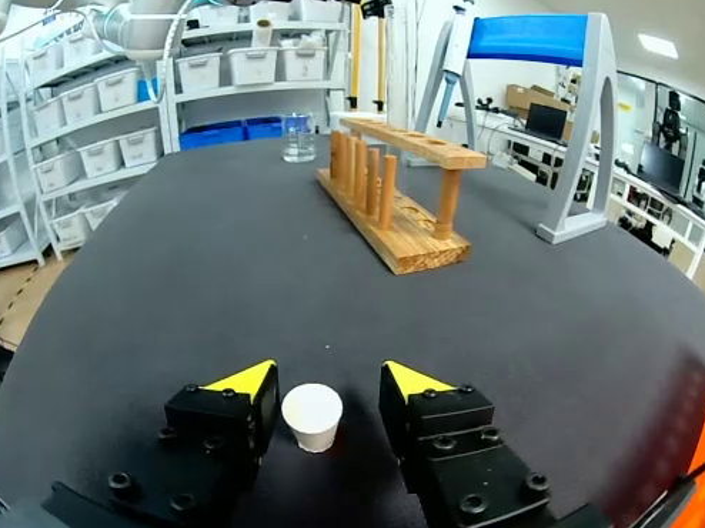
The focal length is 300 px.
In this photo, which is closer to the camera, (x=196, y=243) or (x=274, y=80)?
(x=196, y=243)

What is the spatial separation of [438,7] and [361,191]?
3.08 metres

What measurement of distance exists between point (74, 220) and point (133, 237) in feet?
6.74

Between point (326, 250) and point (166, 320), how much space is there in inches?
5.26

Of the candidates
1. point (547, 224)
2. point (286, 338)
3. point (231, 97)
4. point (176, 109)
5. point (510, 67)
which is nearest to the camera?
point (286, 338)

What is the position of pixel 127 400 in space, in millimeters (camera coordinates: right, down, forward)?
(-113, 72, 111)

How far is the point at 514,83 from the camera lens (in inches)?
106.45

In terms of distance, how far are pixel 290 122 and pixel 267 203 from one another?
0.669 ft

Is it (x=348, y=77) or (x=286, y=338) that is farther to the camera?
(x=348, y=77)

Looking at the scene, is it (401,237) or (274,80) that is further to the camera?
(274,80)

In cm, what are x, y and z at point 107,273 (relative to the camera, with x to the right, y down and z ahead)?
(-21.4, 1.0, 20.0)

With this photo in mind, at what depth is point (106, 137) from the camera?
5.282ft

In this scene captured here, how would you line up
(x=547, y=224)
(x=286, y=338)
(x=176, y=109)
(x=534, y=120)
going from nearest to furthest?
(x=286, y=338) < (x=547, y=224) < (x=176, y=109) < (x=534, y=120)

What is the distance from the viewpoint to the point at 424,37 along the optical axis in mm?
2172

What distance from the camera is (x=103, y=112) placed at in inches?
47.68

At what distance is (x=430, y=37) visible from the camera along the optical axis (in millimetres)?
2188

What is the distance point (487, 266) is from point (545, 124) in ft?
7.26

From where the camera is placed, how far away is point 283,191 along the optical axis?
36.4 centimetres

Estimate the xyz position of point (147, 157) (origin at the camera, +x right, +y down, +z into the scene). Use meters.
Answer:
(-1.345, -0.704, 1.566)

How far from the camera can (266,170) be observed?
45.3 centimetres

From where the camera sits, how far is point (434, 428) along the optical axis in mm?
71

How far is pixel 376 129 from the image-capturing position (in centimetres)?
27.2

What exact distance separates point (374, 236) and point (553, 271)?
0.529ft
